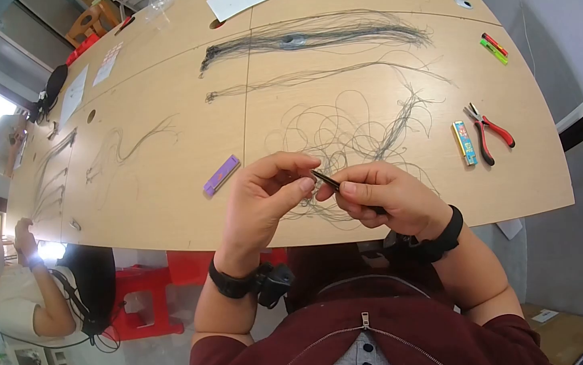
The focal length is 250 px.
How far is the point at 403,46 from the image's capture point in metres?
0.406

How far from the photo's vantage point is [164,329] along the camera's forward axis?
3.030 ft

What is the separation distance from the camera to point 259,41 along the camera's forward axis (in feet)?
1.555

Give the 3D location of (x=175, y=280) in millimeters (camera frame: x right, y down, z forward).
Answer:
(-365, 303, 668)

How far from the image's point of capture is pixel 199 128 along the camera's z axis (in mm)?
444

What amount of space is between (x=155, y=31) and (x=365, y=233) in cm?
83.5

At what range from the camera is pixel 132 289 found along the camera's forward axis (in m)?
0.850

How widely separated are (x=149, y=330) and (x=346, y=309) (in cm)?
109.7

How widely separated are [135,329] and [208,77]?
106.5 cm

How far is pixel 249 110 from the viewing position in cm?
43.1

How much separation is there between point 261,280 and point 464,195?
329mm

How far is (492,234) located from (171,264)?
1.274m

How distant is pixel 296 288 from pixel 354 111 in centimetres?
41.0

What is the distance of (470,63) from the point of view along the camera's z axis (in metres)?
0.366

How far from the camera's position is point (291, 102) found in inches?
16.46

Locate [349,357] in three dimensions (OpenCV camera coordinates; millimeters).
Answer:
(57, 171, 193)

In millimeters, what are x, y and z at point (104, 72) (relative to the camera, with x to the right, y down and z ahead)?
(-666, -399, 621)

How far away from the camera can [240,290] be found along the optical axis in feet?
0.880
